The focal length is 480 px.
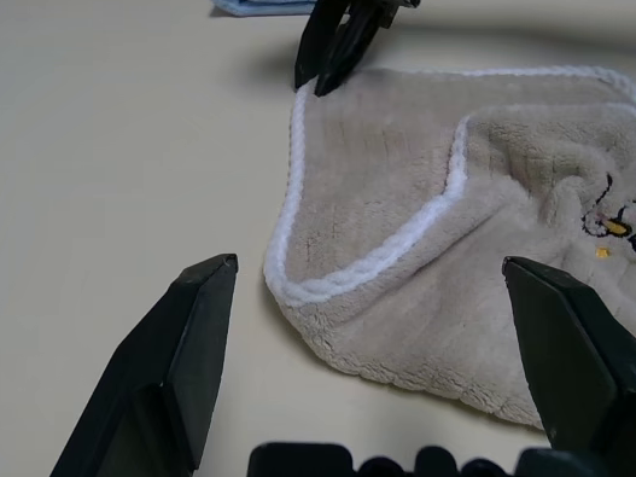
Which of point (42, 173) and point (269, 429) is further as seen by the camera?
point (42, 173)

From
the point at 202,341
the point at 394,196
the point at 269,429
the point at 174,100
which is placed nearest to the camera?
the point at 202,341

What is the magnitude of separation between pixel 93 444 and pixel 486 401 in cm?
15.2

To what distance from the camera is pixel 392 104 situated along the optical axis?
0.336 meters

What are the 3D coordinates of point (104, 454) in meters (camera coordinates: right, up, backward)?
(-0.029, -0.030, -0.066)

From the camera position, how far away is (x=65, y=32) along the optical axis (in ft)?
1.528

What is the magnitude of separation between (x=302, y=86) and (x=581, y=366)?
0.315m

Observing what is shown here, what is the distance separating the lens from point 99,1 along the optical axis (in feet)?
1.708

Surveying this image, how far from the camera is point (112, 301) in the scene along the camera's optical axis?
0.227m

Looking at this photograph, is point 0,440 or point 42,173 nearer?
point 0,440

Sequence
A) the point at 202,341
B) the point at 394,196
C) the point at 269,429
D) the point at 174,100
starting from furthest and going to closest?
the point at 174,100
the point at 394,196
the point at 269,429
the point at 202,341

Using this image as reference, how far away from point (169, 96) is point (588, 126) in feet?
0.948

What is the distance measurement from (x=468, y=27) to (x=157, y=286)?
0.362m

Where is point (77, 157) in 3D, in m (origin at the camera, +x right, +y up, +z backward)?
(-0.159, 0.053, -0.313)

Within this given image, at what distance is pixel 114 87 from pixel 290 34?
0.536ft

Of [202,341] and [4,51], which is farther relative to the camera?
[4,51]

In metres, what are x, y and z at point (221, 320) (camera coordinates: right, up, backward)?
(-0.022, -0.019, -0.109)

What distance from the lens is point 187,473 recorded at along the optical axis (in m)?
0.089

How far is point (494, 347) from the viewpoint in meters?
0.197

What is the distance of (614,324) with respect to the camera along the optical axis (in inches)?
3.39

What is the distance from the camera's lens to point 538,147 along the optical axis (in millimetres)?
255

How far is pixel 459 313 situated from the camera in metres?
0.207

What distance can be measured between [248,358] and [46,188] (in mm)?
184
